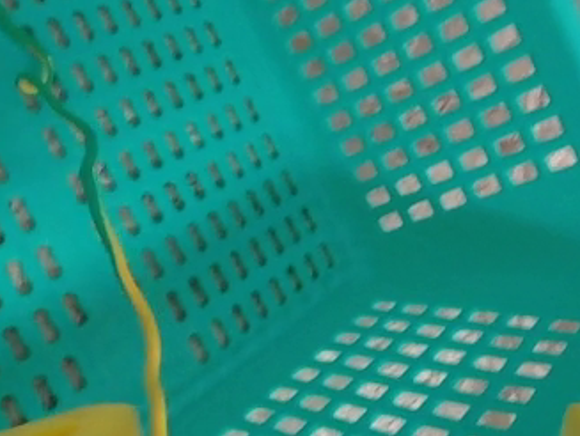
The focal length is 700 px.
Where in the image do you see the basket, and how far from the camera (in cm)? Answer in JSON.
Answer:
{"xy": [511, 288], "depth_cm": 21.7}

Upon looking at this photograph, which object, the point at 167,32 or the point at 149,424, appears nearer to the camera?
the point at 149,424

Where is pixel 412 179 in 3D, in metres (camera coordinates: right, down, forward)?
(0.045, -0.014, 0.254)

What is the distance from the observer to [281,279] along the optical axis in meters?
0.242

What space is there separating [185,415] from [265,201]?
76 millimetres

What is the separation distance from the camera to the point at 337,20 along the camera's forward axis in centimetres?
24.4

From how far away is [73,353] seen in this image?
19.7cm

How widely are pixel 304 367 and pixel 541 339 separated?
73 mm

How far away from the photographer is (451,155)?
0.763ft

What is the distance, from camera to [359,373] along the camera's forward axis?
0.689 ft

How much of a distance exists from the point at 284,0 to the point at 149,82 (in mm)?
59

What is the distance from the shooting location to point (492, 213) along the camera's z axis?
229 mm

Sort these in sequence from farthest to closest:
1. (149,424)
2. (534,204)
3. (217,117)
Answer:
(217,117)
(534,204)
(149,424)

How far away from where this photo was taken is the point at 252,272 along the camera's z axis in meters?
0.236

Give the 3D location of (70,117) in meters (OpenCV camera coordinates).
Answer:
(-0.064, -0.029, 0.205)

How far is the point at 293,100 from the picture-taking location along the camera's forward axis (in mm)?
257

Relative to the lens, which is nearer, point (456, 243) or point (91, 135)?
point (91, 135)

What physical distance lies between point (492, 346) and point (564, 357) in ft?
0.073
